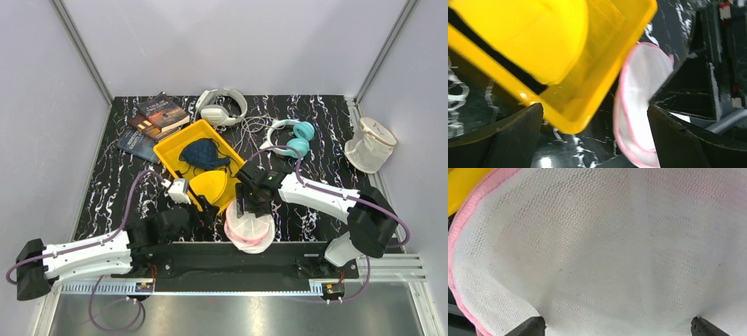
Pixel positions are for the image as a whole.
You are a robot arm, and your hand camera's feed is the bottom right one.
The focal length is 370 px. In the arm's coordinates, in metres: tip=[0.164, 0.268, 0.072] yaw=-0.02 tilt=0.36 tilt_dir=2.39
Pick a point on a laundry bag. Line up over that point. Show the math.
Laundry bag: pixel (644, 238)
Spot straight below the gripper: (615, 325)
Offset right in the picture ≈ 0.010 m
Offset up in the picture ≈ 0.042 m
Picture right, in the arm's axes = (cos(yaw), sin(yaw)) = (cos(-0.02), sin(-0.02)) = (1.000, -0.020)
Picture up, in the arm's axes = (-sin(yaw), cos(yaw)) = (0.020, 1.000)
Move = offset right · picture right + offset up · picture up = 0.010 · (1.000, -0.020) + 0.042 · (0.020, 1.000) = (0.011, 0.042) m
Target = tip + move = (0.164, 0.268) + (0.011, 0.042) = (0.175, 0.310) m
Distance to move = √(0.011² + 0.042²) = 0.043 m
Already lined up (within 0.02 m)? 0.043 ≥ 0.02, so no
